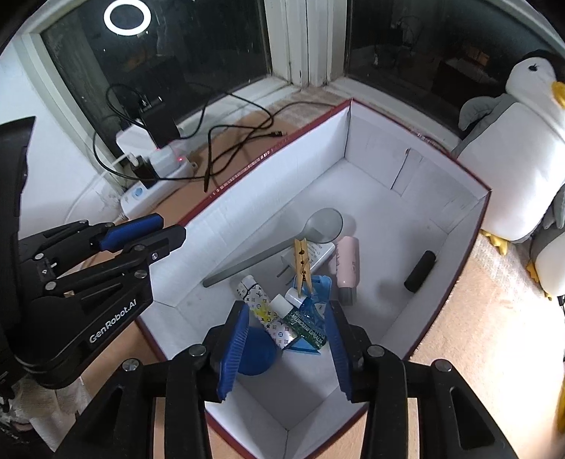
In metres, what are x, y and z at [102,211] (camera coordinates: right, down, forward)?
(-0.279, -0.034, 0.279)

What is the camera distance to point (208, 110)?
372 mm

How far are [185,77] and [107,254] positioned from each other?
312 mm

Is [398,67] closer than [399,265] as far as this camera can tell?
No

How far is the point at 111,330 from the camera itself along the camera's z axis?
2.94 inches

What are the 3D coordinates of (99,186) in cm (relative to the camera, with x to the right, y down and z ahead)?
(-26.5, -6.9, 25.4)

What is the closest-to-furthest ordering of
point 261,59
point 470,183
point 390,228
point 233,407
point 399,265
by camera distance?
point 233,407
point 470,183
point 399,265
point 390,228
point 261,59

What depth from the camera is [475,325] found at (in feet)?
0.62

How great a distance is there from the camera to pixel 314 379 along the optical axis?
0.615 feet

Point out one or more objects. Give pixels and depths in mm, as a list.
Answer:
- box [416, 220]: 259 mm
- grey spoon [274, 250]: 234 mm

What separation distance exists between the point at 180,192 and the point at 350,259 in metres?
0.25

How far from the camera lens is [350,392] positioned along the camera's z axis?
60 millimetres

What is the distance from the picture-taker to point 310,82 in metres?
0.43

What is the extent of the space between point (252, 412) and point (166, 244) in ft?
0.51

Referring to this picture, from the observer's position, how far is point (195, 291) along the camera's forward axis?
0.785 feet

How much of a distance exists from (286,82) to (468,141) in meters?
0.37

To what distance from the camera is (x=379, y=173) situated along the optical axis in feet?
0.92

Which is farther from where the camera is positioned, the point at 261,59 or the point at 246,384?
the point at 261,59
